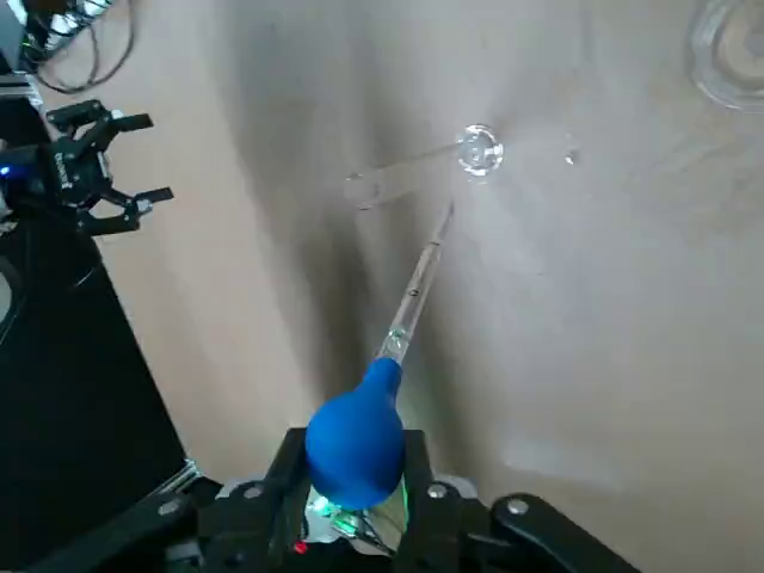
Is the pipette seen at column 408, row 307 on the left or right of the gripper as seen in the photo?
right
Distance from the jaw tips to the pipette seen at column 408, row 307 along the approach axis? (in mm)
90
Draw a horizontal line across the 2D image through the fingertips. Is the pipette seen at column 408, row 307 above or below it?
above
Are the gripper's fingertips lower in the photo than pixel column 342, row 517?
no
